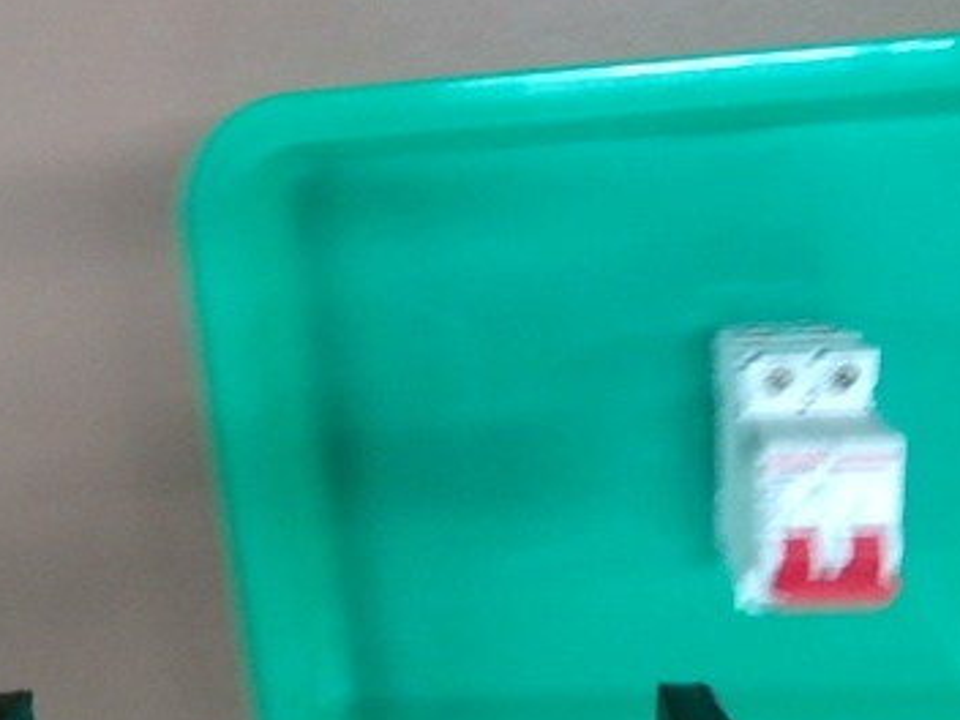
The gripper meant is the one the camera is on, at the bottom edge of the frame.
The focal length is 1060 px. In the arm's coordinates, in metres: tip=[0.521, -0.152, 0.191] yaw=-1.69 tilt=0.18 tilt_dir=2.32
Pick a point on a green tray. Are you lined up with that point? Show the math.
Green tray: pixel (467, 287)
Spot straight below the gripper: (442, 363)
Offset right in the image ≈ 0.008 m
Offset up in the image ≈ 0.025 m
Image right, in the arm's axes = (cos(yaw), sin(yaw)) = (cos(-1.69), sin(-1.69)) = (-0.119, -0.993)
Image up, in the arm's axes = (-sin(yaw), cos(yaw)) = (0.993, -0.119)
Move = offset right · image right + offset up · image up = 0.008 · (-0.119, -0.993) + 0.025 · (0.993, -0.119) = (0.024, -0.011) m
New position = tip + move = (0.521, -0.152) + (0.024, -0.011) = (0.545, -0.163) m
Distance to move = √(0.024² + (-0.011)²) = 0.026 m
Lined up (within 0.02 m)? 0.026 ≥ 0.02, so no
